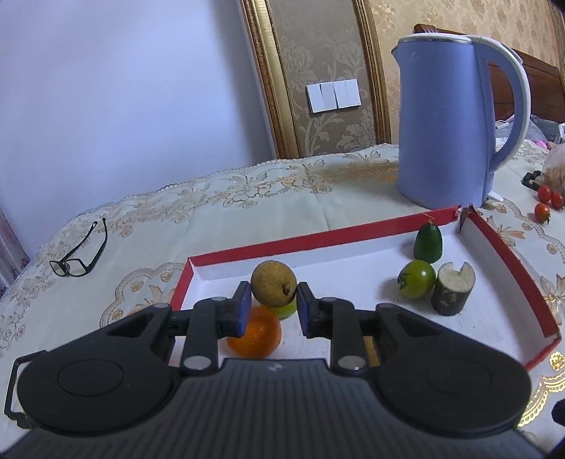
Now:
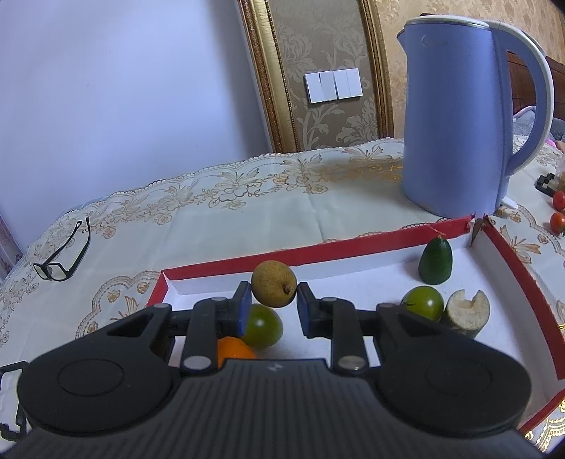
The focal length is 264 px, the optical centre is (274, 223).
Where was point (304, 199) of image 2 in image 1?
[311, 198]
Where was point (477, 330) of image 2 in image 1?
[466, 293]
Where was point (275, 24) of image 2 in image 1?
[279, 38]
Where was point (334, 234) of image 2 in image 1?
[338, 225]
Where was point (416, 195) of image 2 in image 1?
[410, 192]
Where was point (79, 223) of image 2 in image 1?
[95, 224]
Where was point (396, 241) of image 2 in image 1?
[393, 227]
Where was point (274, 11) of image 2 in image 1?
[278, 25]
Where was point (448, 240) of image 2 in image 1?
[439, 226]
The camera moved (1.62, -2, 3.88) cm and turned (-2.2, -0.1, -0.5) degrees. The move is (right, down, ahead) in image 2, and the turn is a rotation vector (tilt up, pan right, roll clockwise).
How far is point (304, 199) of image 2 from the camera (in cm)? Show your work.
Same point in image 1: (311, 198)
Lens distortion: small
Corrected for the turn = (311, 198) rotated by (2.2, 0.1, 0.5) degrees = (312, 188)
Shift in y = 188 - 199 = -11 px
Pixels from centre = 188 - 223 = -35 px
Depth = (focal length · move down - pixels from centre · move ahead) / shift = (264 · (-2) - (-35) · 3.88) / (-11) = (-528 - (-135.8)) / (-11) = -392.2 / (-11) = 35.7 cm
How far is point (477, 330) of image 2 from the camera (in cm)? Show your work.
Same point in image 1: (466, 293)
Lens distortion: too large to triangulate
Estimated depth ≈ 12.2 cm
